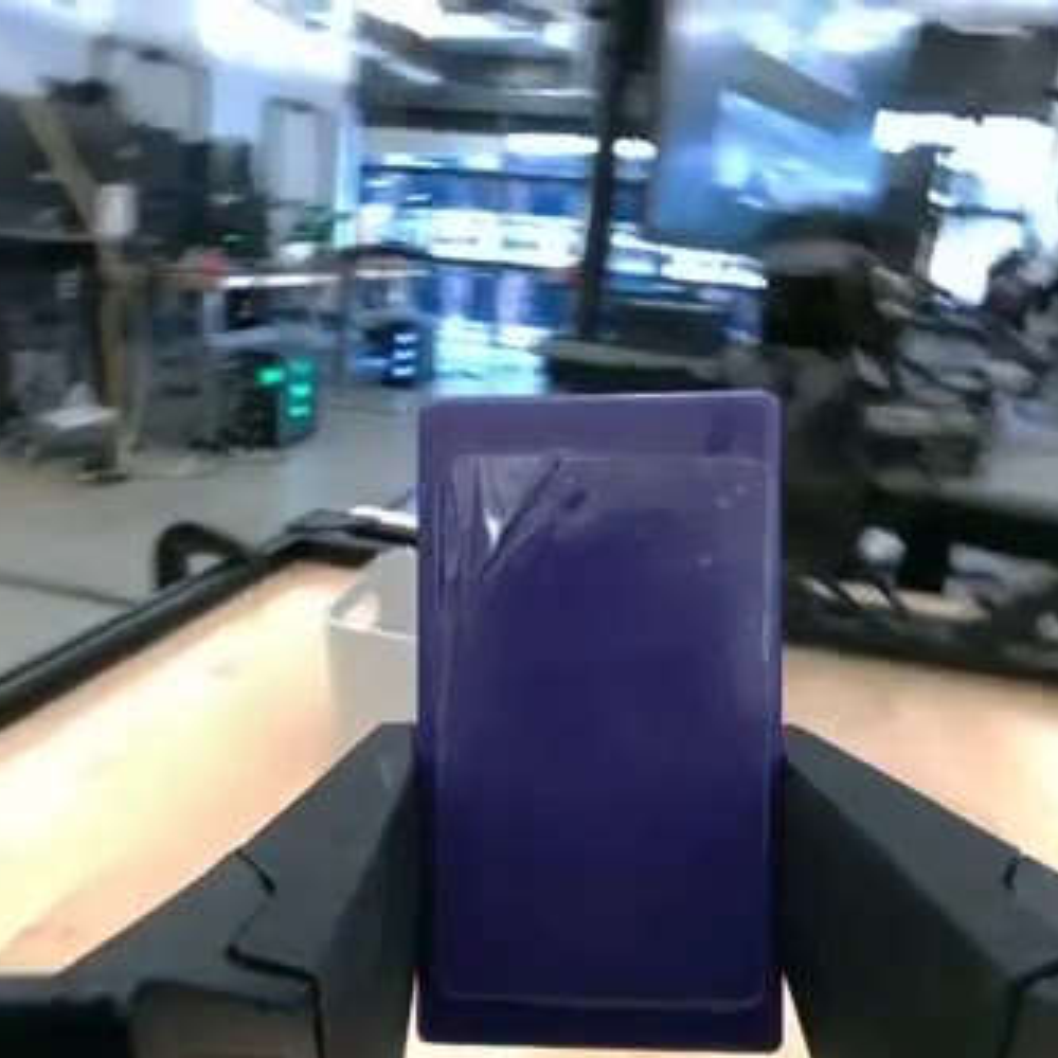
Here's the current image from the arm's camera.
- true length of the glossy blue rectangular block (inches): 2
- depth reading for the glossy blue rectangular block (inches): 4
